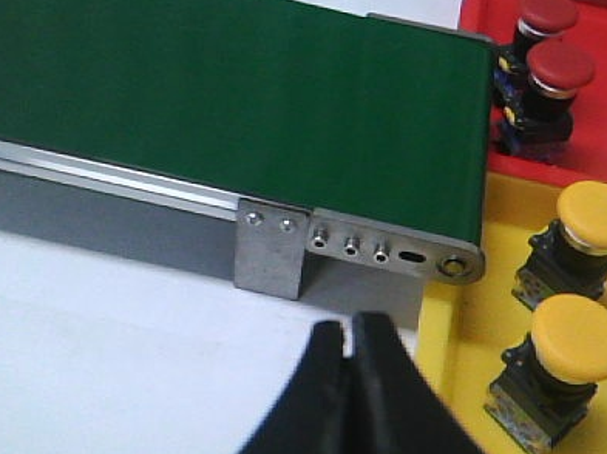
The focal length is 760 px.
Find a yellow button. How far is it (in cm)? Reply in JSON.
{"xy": [579, 345], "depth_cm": 29.9}
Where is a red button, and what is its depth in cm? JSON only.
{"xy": [549, 10], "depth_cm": 45.5}
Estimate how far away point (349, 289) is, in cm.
39.6
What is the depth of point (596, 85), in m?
0.53
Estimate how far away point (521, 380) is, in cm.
32.8
